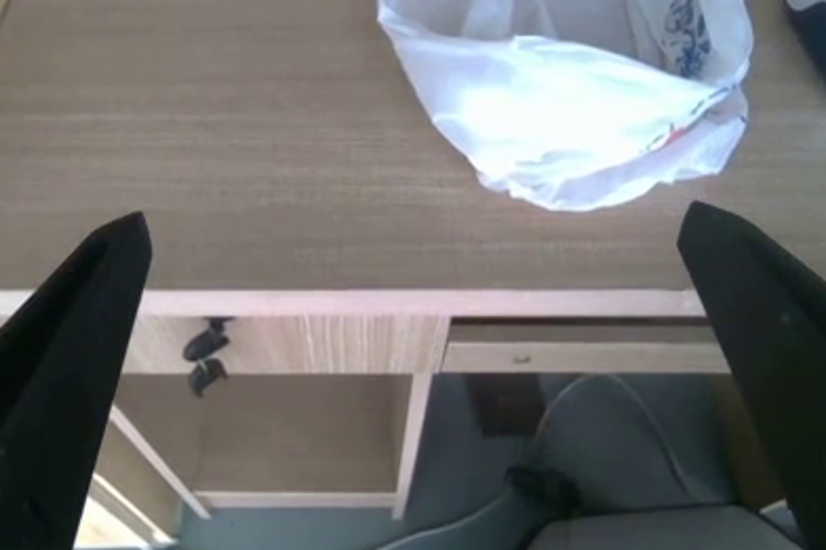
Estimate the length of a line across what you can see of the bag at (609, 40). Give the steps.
Actual size ≈ 19.5 cm
Endpoints: (392, 40), (751, 40)
Size in pixels = 751 − 392 = 359 px
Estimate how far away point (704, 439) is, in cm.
103.0
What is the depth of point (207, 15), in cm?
49.9
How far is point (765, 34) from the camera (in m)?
0.490
